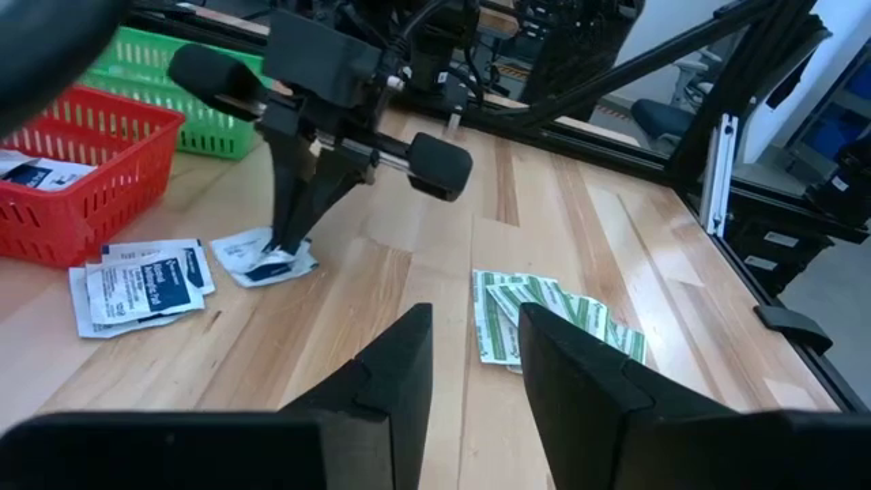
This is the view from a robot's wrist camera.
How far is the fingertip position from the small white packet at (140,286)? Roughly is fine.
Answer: 21 centimeters.
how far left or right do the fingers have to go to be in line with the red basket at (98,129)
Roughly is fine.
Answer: 23 centimeters to the left.
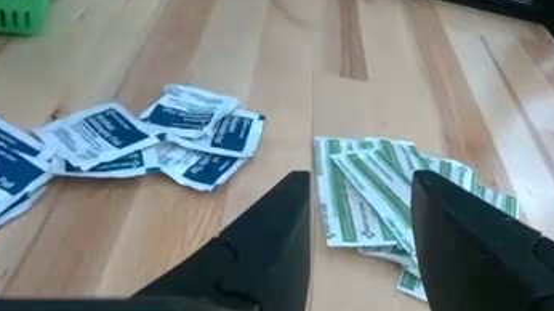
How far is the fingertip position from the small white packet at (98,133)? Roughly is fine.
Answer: 21 centimeters.
